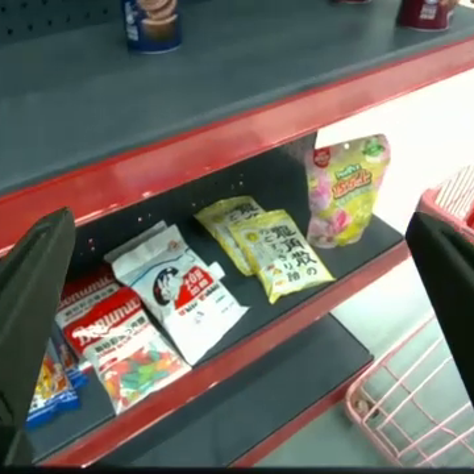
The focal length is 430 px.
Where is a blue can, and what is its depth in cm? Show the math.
Location: (142, 20)
Endpoints: (125, 26), (179, 26)
Apparent size = 179 - 125 = 54 px
True size ≈ 6.1 cm
Depth = focal length · true size / apparent size = 430 · 6.1 / 54 = 48.6 cm
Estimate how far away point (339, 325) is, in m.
1.148
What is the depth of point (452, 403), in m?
1.106
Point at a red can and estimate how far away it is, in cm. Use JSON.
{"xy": [429, 19], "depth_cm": 51.6}
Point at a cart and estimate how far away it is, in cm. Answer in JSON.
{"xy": [410, 407], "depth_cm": 109.1}
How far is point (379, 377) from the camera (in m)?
1.142
